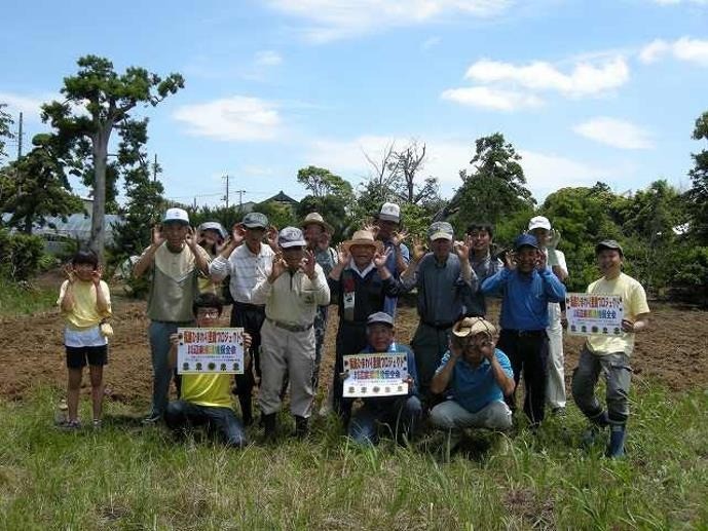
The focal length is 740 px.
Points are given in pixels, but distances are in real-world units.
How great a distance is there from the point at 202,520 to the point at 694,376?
619cm

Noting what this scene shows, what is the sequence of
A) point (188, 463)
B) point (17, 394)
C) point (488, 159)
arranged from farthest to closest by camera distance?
point (488, 159)
point (17, 394)
point (188, 463)

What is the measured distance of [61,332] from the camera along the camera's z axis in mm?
10841

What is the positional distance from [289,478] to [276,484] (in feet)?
0.28

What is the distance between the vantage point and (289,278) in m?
5.65

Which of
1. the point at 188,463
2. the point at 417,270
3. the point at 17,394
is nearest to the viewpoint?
the point at 188,463

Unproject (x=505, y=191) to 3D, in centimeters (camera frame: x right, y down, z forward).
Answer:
(324, -159, 1599)

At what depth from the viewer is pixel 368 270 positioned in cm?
582

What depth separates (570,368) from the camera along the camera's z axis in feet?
28.0

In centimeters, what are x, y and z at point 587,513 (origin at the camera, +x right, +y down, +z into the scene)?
(126, 134, 402)

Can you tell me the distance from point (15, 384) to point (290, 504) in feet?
14.8

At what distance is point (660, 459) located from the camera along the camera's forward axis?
512cm

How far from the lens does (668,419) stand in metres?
5.98

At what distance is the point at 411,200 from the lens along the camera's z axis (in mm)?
31970

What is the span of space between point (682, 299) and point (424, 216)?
7.98 meters

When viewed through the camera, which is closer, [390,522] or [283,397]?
[390,522]

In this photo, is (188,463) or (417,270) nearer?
(188,463)

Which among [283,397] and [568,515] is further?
[283,397]

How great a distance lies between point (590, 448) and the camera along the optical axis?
17.0ft

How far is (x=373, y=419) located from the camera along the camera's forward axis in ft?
18.4

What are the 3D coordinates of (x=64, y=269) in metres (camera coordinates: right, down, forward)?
(-2.39, 0.03, 6.15)

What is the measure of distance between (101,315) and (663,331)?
8.54 metres

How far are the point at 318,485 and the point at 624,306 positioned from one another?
104 inches
